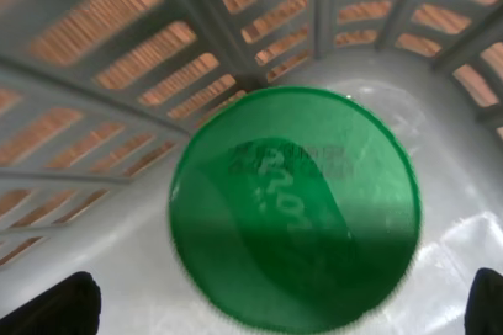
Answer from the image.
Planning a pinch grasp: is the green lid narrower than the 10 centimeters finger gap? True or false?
True.
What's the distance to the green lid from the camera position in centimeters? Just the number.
10.2
